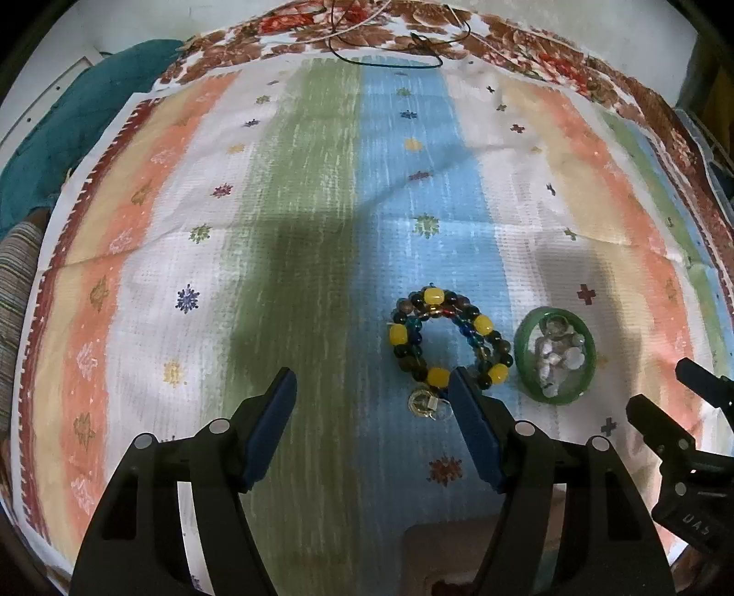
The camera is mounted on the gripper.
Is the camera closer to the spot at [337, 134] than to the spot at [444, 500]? no
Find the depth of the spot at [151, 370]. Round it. ~16cm
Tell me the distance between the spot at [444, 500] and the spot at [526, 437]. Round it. ~11cm
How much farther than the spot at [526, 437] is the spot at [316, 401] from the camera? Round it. ~9cm
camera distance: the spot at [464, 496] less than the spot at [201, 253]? yes
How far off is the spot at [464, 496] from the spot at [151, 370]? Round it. ~24cm
